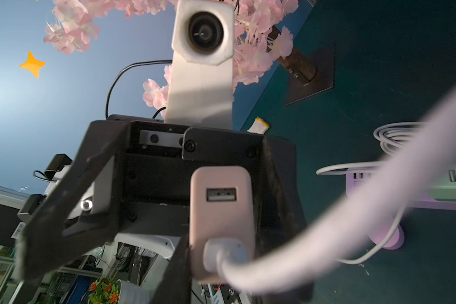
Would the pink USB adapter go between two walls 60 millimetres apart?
yes
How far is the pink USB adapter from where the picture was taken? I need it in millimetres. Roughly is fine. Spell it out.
ninety millimetres
